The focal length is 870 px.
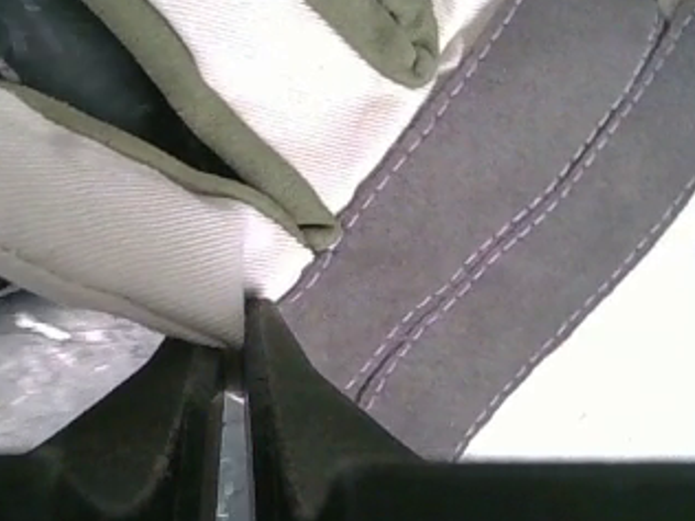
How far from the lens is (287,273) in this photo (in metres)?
0.152

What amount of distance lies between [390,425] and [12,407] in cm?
7.7

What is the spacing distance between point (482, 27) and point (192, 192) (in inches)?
2.60

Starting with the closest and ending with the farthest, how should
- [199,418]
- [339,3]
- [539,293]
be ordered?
[199,418] < [339,3] < [539,293]

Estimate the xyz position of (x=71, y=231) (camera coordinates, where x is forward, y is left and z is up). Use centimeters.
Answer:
(12.2, 4.0, 0.4)

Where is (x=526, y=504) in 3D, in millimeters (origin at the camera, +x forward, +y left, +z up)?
(35, -7, -9)

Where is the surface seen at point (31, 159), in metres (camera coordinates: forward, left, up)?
(0.121, 0.046, 0.015)

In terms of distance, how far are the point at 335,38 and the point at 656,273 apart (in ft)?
0.353

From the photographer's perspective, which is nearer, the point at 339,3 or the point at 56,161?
the point at 56,161

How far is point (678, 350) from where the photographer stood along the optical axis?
0.230 m

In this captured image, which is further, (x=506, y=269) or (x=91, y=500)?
(x=506, y=269)

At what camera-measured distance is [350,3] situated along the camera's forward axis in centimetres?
14.4

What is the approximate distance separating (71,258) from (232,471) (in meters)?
0.080

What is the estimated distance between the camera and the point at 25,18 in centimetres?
13.5

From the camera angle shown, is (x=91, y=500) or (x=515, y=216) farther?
(x=515, y=216)

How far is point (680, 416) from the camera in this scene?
24.3 cm

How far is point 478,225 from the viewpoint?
0.177 meters

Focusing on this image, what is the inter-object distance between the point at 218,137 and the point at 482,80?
0.180 ft

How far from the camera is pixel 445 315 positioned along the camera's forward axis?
0.182 meters

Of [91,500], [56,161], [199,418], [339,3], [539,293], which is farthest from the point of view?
[539,293]

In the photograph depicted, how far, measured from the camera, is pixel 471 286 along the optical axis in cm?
18.3

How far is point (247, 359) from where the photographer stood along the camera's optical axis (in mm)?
121
